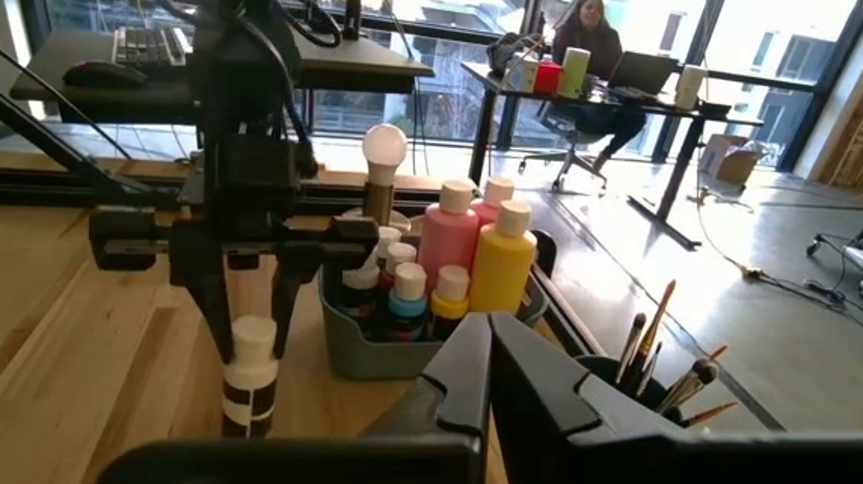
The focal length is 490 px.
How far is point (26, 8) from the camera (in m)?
2.800
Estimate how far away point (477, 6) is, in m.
3.376
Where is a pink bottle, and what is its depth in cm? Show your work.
Pixel: (450, 222)
Edge pixels: (421, 232), (476, 242)
Apparent span = sqrt((476 - 421)^2 + (242 - 232)^2) = 56 px
Physical span ≈ 5.0 cm
Depth = focal length * physical span / apparent span = 490 * 5.0 / 56 = 43.8 cm
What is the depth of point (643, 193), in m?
3.599
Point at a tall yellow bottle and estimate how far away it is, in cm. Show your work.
Pixel: (507, 243)
Edge pixels: (476, 253), (531, 262)
Apparent span = sqrt((531 - 476)^2 + (262 - 253)^2) = 56 px
Physical span ≈ 4.7 cm
Depth = focal length * physical span / apparent span = 490 * 4.7 / 56 = 41.1 cm
